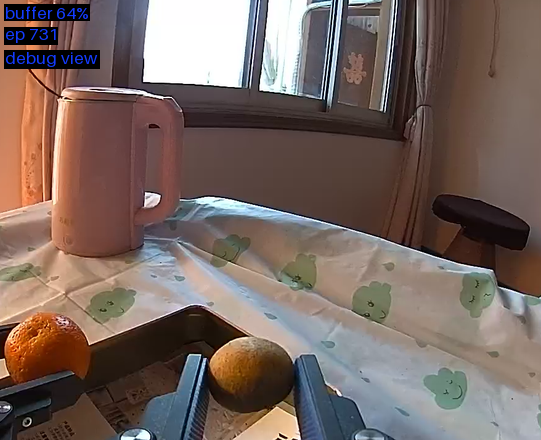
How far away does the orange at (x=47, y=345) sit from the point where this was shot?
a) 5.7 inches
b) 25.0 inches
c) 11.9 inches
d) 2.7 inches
a
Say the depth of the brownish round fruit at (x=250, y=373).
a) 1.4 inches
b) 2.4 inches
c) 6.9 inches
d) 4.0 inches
d
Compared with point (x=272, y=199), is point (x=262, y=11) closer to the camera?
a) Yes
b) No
a
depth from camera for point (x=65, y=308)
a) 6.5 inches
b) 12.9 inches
b
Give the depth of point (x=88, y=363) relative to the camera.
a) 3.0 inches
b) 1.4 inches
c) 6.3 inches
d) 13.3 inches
c
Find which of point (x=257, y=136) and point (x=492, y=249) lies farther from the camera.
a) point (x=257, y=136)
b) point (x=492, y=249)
b
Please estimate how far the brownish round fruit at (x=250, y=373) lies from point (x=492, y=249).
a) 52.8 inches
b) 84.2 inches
b
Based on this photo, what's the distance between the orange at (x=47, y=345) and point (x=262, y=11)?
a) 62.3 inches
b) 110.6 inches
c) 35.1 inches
a
